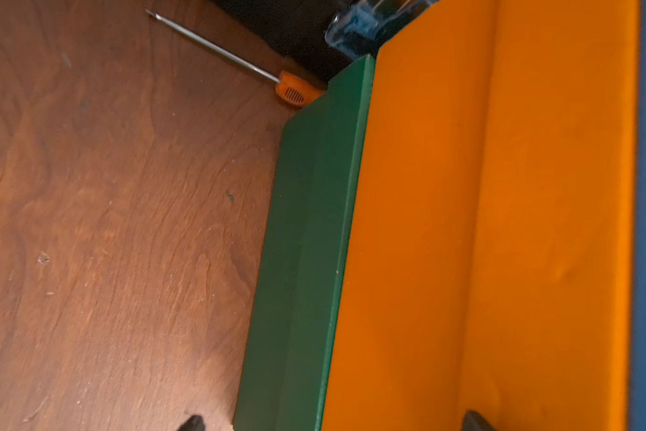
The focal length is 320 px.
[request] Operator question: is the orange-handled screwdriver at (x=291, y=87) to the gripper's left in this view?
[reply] Yes
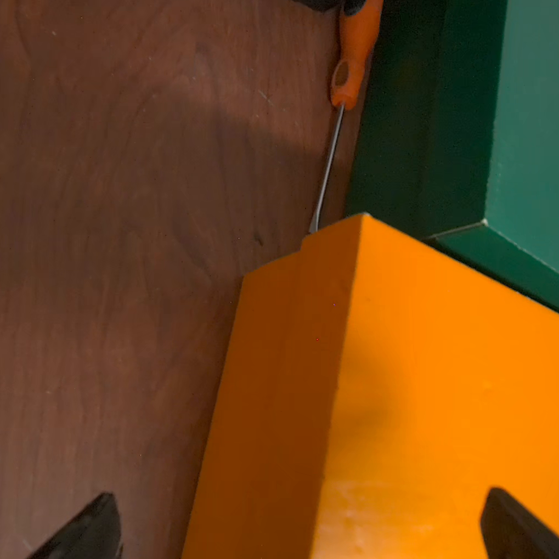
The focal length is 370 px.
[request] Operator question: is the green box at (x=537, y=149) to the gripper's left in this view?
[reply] No
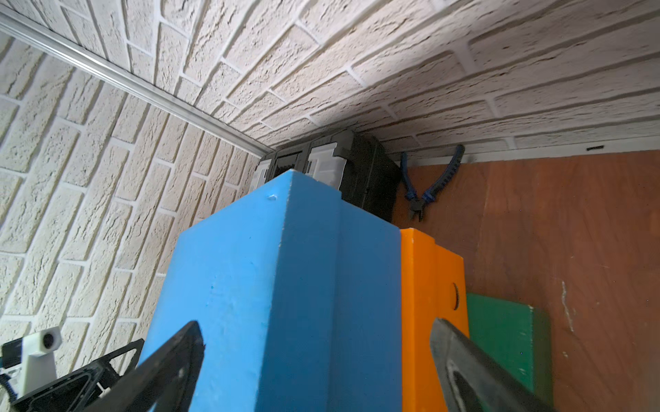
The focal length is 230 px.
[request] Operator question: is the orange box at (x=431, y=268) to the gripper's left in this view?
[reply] No
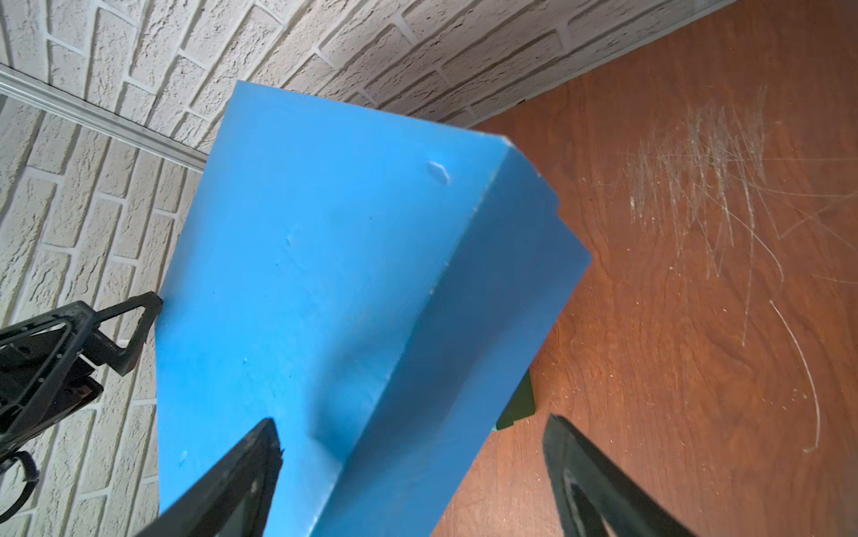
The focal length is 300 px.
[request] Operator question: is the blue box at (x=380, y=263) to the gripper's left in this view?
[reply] Yes
